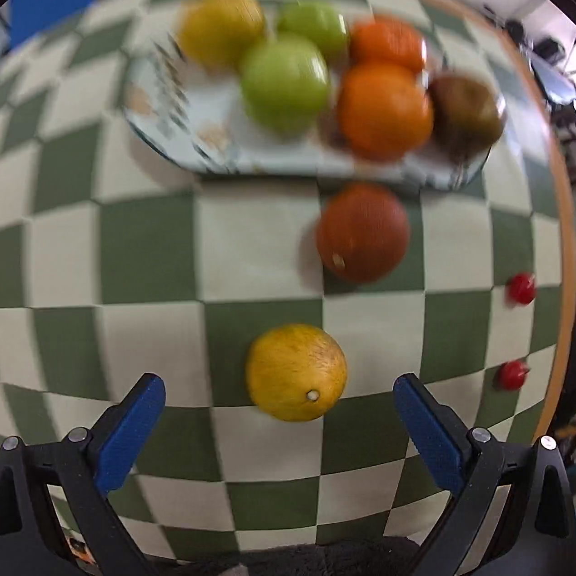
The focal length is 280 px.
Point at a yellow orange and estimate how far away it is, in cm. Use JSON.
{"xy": [296, 373], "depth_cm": 13.9}
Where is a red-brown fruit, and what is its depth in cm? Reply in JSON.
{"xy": [362, 232], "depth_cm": 12.8}
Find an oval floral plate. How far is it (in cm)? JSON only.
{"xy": [193, 148], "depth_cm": 15.2}
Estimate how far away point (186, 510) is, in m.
0.186
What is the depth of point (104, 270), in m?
0.164
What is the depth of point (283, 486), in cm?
18.9
